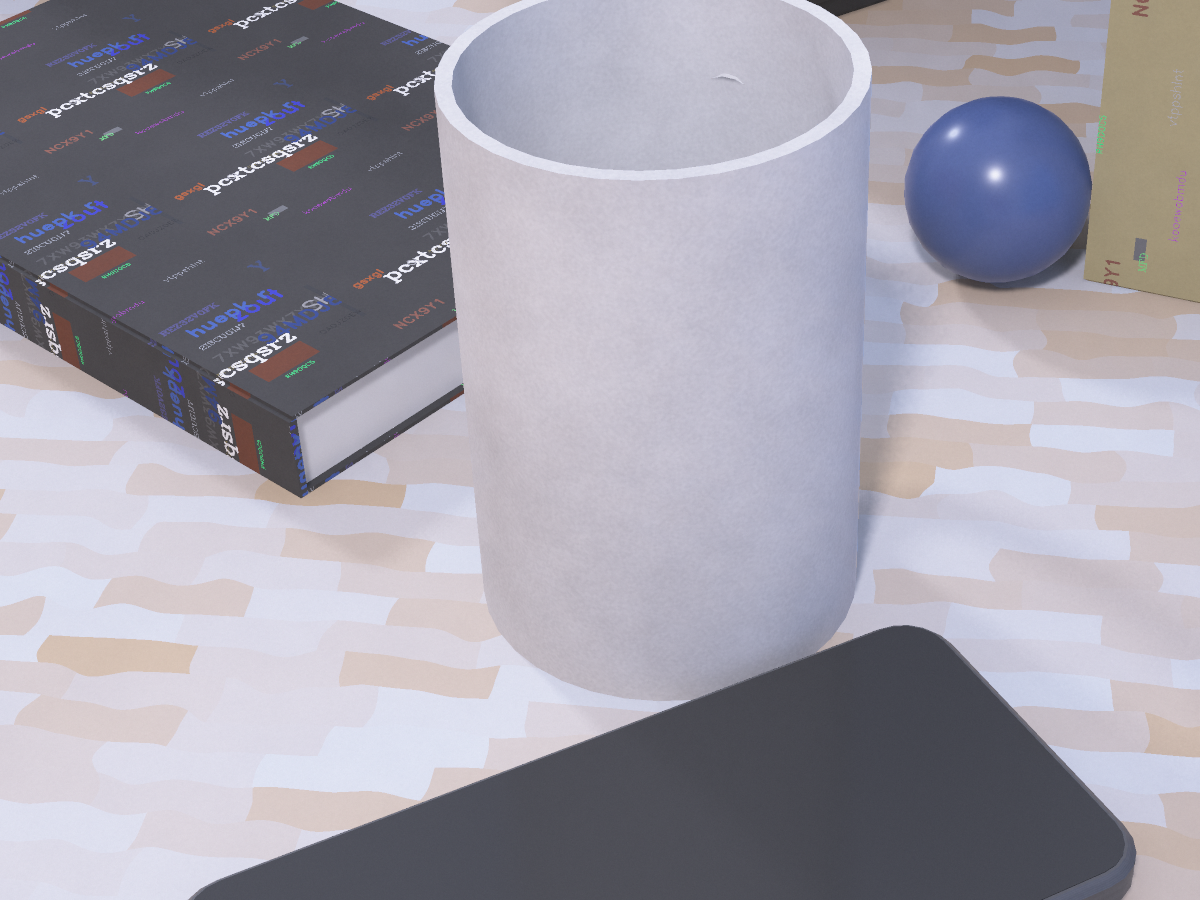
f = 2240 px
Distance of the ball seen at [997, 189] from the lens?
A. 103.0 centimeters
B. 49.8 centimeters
B.
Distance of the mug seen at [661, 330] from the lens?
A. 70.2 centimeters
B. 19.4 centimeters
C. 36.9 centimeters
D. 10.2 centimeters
C.
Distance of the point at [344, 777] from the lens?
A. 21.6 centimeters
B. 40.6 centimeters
B.
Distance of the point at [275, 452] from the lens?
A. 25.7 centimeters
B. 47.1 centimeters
B.
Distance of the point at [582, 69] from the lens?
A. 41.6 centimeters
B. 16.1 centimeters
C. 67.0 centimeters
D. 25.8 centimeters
A.
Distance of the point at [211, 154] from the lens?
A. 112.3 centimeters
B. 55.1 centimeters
B.
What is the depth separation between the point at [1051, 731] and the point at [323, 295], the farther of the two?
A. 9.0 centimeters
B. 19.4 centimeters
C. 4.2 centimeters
A.
